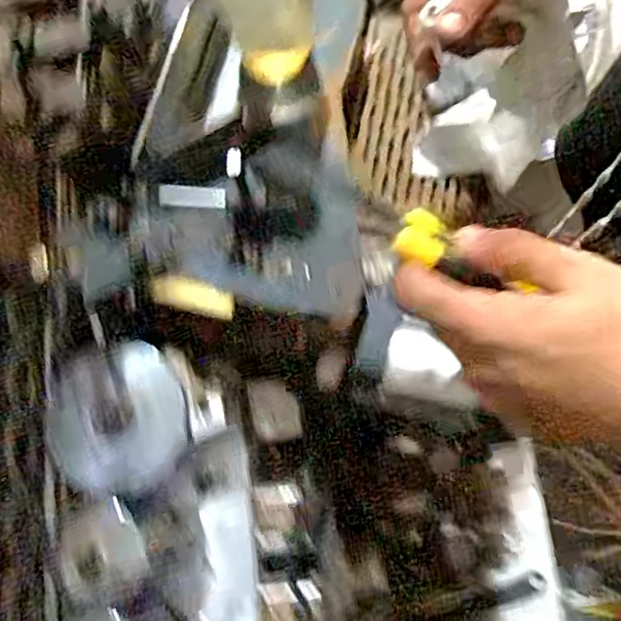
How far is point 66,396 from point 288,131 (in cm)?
27.7

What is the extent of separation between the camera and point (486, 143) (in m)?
0.554

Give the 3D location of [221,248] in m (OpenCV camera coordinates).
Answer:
(-0.068, -0.048, 0.469)

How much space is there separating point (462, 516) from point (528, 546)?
0.103 m

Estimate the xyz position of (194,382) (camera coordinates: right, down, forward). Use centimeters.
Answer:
(-8.0, 4.9, 41.8)

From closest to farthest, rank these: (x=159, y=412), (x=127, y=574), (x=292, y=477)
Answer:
(x=127, y=574)
(x=159, y=412)
(x=292, y=477)

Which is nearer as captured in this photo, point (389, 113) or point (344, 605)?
point (344, 605)

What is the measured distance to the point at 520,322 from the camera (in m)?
0.265

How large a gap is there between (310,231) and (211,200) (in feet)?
0.284

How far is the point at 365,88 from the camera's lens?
0.597 metres

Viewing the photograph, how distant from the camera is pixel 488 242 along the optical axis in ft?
0.952

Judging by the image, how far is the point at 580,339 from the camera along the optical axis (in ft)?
0.829

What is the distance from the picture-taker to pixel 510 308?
0.269 m

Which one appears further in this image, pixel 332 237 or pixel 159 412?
pixel 332 237

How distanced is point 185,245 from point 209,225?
26 mm

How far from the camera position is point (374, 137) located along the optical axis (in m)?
0.583

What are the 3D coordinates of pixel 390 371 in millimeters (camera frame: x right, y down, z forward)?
(54, 41, 412)

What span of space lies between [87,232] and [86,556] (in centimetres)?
21.8

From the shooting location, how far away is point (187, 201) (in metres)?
0.478

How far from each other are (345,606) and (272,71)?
0.460m

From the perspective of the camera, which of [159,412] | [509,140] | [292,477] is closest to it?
[159,412]

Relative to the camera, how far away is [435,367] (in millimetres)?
409

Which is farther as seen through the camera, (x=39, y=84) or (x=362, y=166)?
(x=362, y=166)
